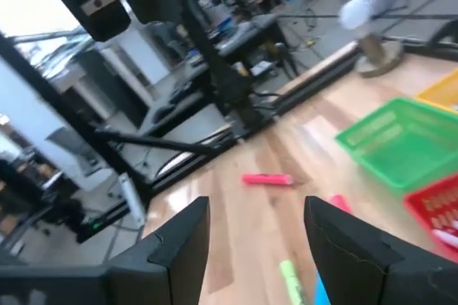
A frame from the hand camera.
**Suppose you drive the end effector forward by 70 cm. Would you still come up short of the pink marker located at (251, 178)? (yes/no)**
No.

**Compared with the jaws, is the pale yellow-green marker located at (297, 297) on the left or the right?**
Right.

**on the wrist cam picture how far up or down is the pale yellow-green marker located at (297, 297) from where the fingers aim
Measure in cm.**
Down by 20.0 cm.

**Where along the depth axis is the pale yellow-green marker located at (297, 297), counting from the camera in cm?**
31.1 cm.

